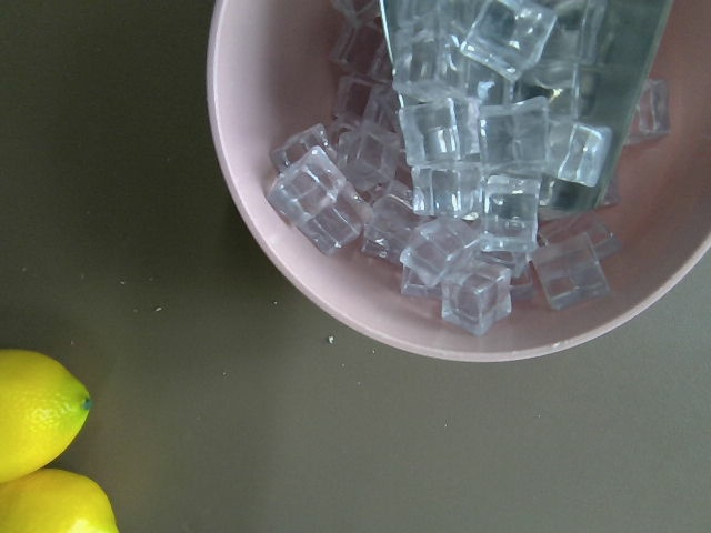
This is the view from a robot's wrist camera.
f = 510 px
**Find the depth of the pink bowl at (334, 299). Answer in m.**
0.202

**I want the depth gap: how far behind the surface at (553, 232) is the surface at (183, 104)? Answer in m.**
0.056

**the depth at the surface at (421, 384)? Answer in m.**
0.303

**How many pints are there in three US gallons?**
24 pints

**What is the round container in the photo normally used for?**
Holding or serving food

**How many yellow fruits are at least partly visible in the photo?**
Two

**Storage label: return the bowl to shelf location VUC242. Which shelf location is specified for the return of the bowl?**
VUC242

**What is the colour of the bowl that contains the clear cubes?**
Pink

